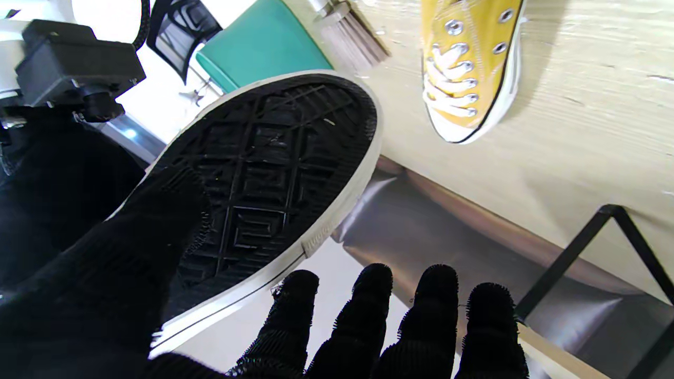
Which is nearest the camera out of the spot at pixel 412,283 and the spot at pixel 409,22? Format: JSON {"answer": "spot at pixel 409,22"}
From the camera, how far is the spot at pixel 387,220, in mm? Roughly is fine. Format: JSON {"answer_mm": 579}
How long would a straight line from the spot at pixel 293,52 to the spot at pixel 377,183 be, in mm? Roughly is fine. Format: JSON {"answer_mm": 314}
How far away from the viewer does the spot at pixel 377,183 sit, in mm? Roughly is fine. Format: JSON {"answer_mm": 635}
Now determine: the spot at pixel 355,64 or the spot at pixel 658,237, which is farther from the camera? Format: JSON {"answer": "spot at pixel 355,64"}
